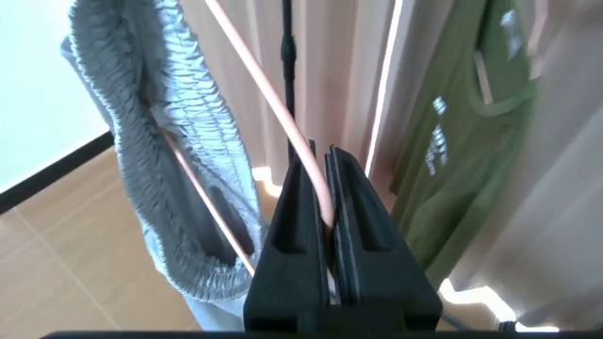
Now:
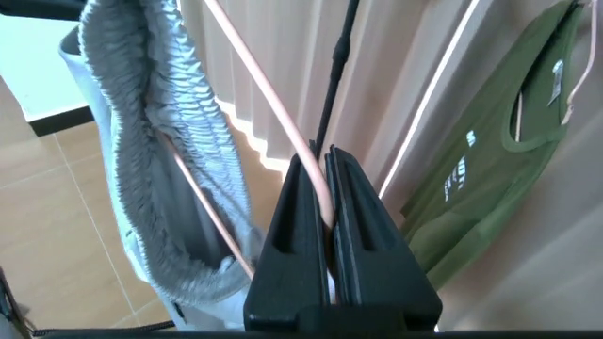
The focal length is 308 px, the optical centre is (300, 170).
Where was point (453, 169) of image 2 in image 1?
[430, 141]
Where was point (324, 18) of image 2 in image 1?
[261, 19]
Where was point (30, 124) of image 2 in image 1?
out of view
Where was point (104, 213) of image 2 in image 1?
[92, 275]
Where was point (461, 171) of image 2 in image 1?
[439, 141]
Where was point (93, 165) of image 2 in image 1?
[67, 228]
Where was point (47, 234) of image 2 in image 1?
[37, 315]
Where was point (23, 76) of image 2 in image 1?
out of view
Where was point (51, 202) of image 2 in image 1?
[32, 281]
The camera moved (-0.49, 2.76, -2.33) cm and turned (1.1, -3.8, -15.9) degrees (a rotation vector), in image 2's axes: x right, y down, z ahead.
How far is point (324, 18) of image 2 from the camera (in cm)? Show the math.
Same point in image 1: (261, 19)
Lens distortion: small
Corrected for the turn = (261, 19) rotated by (-1.1, 3.8, 15.9) degrees = (323, 24)
Parallax in y = 24 - 18 = 6 px, too small to triangulate
Depth ≈ 79.7 cm
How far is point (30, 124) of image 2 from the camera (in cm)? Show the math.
Same point in image 1: out of view, so can't triangulate
Depth ≈ 141.1 cm
